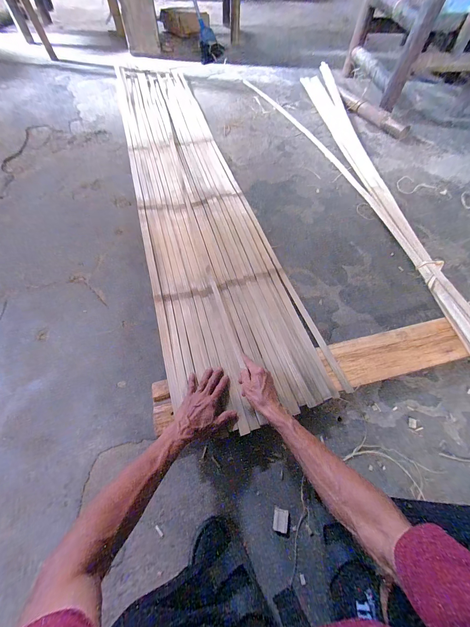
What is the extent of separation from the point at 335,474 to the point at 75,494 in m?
0.51

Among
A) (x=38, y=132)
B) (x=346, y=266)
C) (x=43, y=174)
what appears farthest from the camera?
(x=38, y=132)

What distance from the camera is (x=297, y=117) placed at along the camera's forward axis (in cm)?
120.2

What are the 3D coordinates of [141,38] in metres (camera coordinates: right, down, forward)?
(-0.561, -1.655, 1.414)

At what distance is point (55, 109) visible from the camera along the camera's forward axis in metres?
1.12

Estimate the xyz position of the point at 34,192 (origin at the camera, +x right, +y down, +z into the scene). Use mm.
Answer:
(-734, -443, 861)

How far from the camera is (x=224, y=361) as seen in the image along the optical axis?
22.29 inches

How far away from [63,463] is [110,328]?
1.029ft

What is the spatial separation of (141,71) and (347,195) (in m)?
1.38

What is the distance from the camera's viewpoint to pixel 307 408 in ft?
1.70

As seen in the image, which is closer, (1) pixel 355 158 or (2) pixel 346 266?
(2) pixel 346 266

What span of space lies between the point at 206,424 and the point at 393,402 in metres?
0.47

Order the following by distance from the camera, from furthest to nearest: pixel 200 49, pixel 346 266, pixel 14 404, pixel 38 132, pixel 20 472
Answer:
1. pixel 200 49
2. pixel 38 132
3. pixel 346 266
4. pixel 14 404
5. pixel 20 472

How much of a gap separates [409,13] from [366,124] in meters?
0.35

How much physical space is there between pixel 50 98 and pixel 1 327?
49.23 inches

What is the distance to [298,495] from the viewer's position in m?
0.48

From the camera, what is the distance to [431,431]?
561 mm

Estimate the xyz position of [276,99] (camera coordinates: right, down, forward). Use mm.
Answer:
(227, -1159, 1276)

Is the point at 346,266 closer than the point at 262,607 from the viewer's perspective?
No

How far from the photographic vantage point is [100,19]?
1.65 metres

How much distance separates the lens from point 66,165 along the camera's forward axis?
94.0 centimetres

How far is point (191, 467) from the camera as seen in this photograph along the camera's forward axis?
0.51 m

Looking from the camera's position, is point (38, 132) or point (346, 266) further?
point (38, 132)
